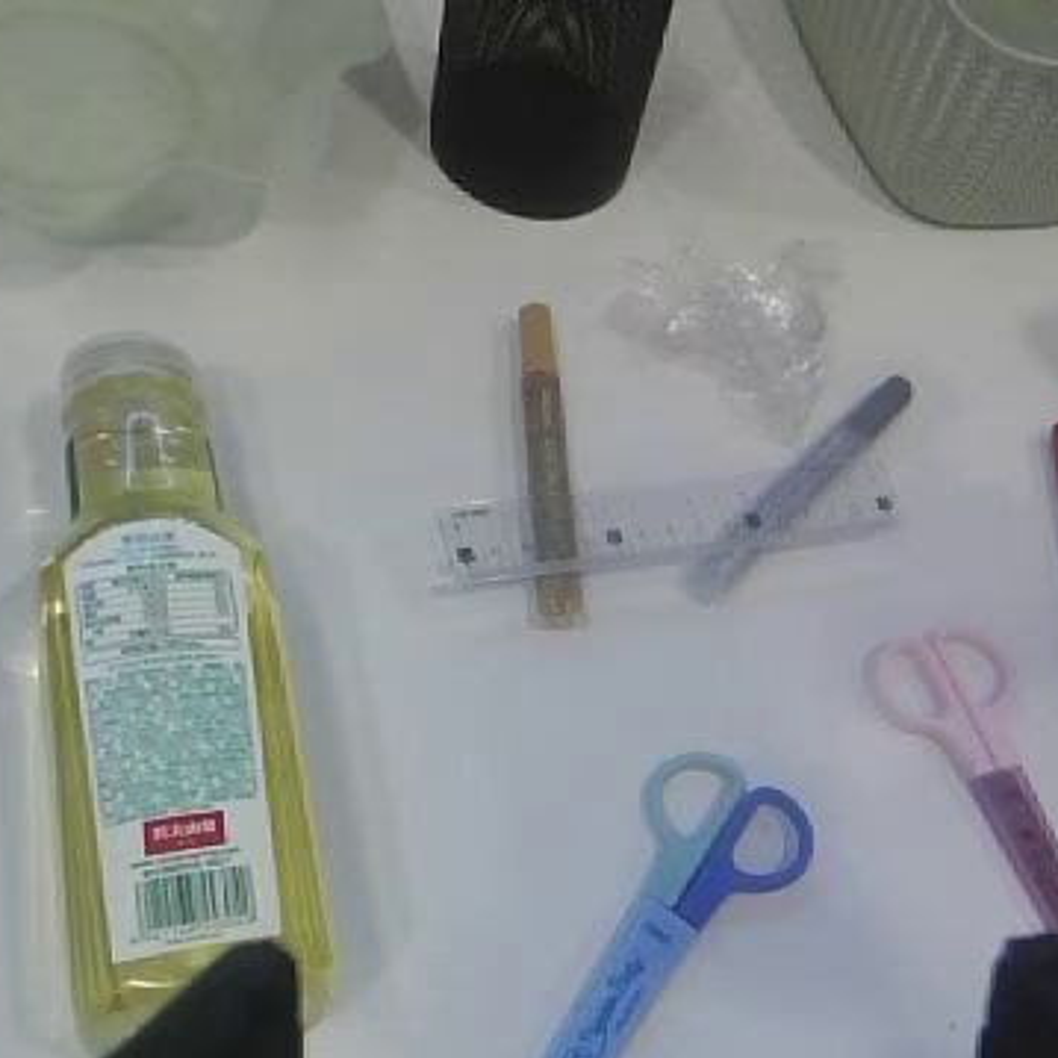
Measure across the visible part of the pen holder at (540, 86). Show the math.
True size ≈ 7.9 cm
Opposite edges: (431, 109), (643, 109)
Apparent size = 643 - 431 = 212 px
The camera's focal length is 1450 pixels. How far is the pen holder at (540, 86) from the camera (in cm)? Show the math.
Depth = focal length × true size / apparent size = 1450 × 7.9 / 212 = 54.0 cm
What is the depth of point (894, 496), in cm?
51.1
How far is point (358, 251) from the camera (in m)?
0.53
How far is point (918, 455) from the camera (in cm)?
53.3
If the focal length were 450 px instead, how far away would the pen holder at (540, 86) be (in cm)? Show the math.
Depth = focal length × true size / apparent size = 450 × 7.9 / 212 = 16.8 cm
